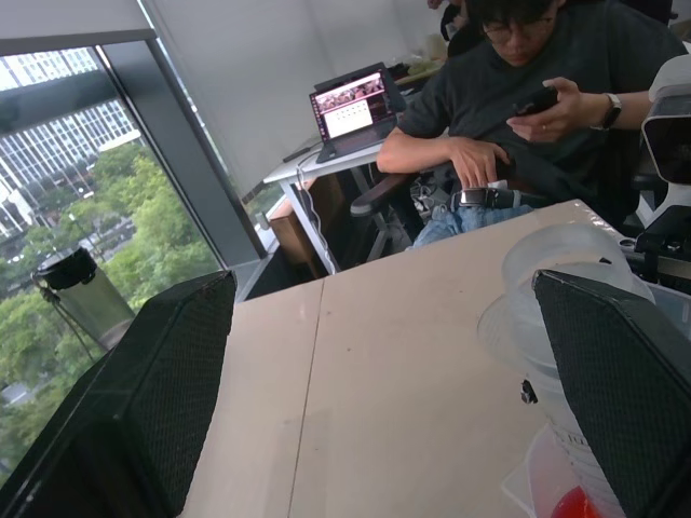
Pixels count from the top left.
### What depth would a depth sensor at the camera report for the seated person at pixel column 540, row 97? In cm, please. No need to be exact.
about 75 centimetres

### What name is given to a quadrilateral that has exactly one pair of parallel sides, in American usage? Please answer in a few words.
A trapezoid

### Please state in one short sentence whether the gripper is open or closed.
The gripper is open.

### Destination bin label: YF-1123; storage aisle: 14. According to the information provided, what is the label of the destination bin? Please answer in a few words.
YF-1123

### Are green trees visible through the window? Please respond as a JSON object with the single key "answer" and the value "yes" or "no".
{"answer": "yes"}

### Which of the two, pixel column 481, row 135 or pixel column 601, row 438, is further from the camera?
pixel column 481, row 135

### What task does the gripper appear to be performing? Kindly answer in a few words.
None evident; hovering over a table

